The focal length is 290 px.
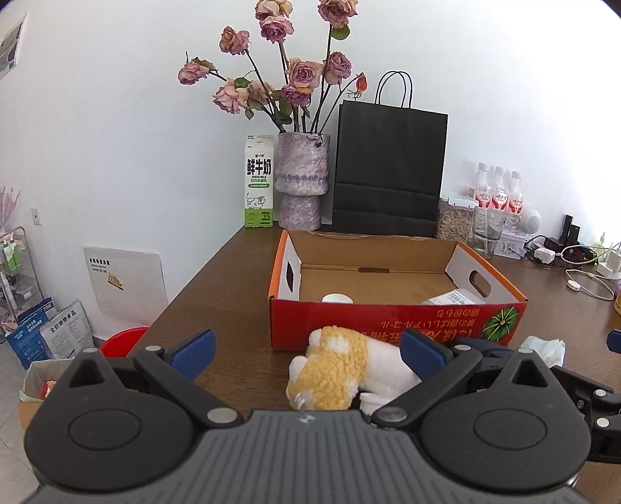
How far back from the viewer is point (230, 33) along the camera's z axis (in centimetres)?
44.8

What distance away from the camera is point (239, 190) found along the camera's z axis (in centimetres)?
80.1

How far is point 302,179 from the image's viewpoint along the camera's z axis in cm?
65.0

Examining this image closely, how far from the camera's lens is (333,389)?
205mm

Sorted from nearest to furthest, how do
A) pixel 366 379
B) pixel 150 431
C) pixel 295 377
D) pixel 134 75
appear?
pixel 150 431 < pixel 295 377 < pixel 366 379 < pixel 134 75

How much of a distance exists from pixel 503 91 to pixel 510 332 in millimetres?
706

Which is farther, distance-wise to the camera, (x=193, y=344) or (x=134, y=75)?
(x=134, y=75)

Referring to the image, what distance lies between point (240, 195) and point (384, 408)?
80.6 centimetres

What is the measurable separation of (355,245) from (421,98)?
1.567 ft

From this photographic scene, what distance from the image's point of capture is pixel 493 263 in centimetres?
60.2

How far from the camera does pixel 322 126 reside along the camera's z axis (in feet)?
2.264

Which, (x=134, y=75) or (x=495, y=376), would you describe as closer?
(x=495, y=376)

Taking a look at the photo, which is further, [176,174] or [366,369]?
[176,174]

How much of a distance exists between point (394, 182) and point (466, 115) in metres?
0.319

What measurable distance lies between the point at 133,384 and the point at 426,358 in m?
0.114

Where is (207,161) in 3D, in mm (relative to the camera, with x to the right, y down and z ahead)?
(-294, -286, 776)

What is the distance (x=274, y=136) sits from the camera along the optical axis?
730 mm

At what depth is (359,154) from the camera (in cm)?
63.0

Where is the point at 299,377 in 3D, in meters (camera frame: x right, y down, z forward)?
(-0.007, 0.091, 0.211)

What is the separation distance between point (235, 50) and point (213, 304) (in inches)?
20.18

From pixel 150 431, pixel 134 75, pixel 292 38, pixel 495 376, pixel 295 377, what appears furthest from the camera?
pixel 134 75

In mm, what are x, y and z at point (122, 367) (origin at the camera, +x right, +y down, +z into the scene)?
(-64, 37, 80)

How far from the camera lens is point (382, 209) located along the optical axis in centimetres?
66.7
